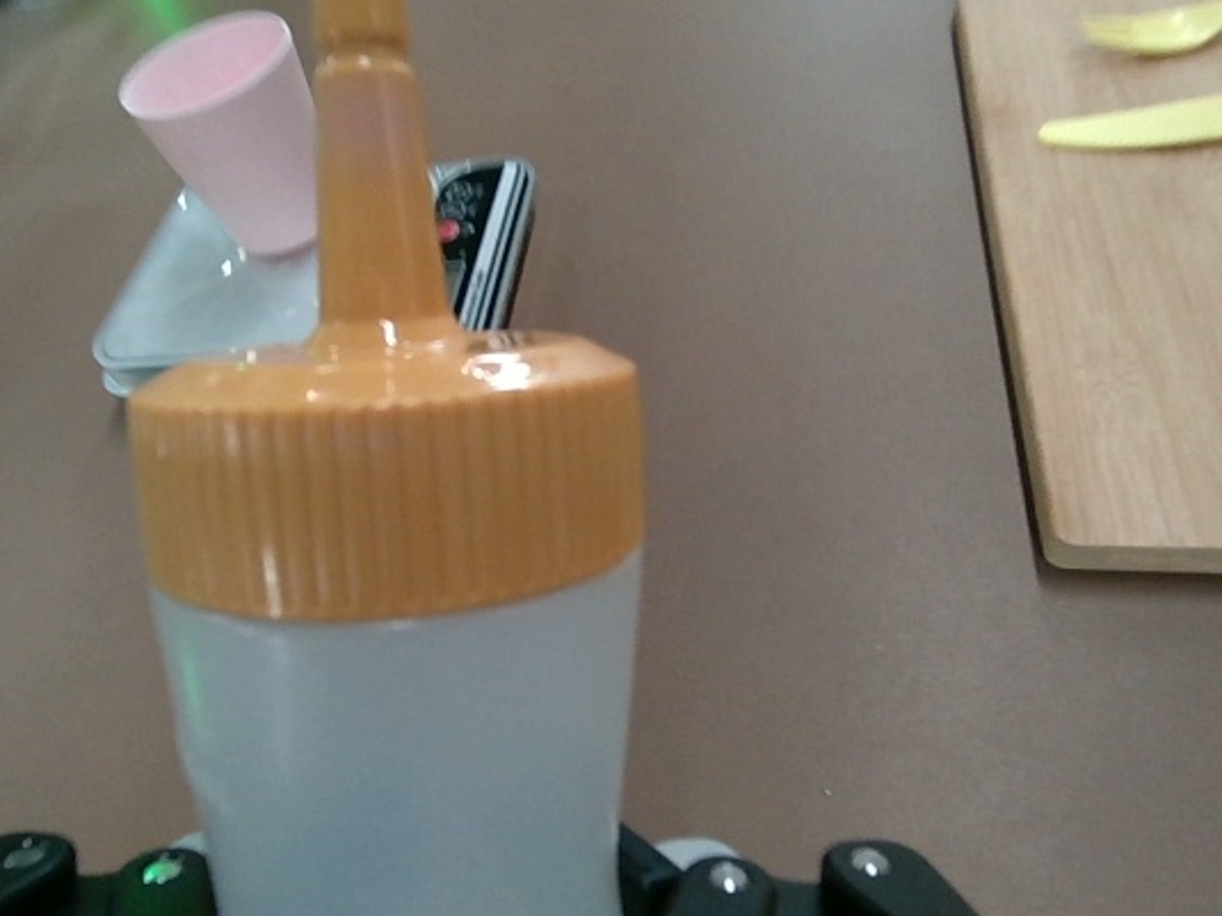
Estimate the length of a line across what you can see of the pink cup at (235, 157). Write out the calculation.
Physical size ~ 10.1 cm
Edges: (192, 28), (267, 254)
Size in pixels = sqrt((267 - 192)**2 + (254 - 28)**2) = 238 px
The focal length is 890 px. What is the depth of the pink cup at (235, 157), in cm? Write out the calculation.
Distance from the camera = focal length * physical size / size in pixels = 890 * 10.1 / 238 = 37.8 cm
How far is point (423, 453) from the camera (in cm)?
7.1
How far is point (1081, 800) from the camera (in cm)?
24.0
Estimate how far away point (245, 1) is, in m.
0.696
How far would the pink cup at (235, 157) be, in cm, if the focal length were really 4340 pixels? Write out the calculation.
Distance from the camera = focal length * physical size / size in pixels = 4340 * 10.1 / 238 = 184.2 cm
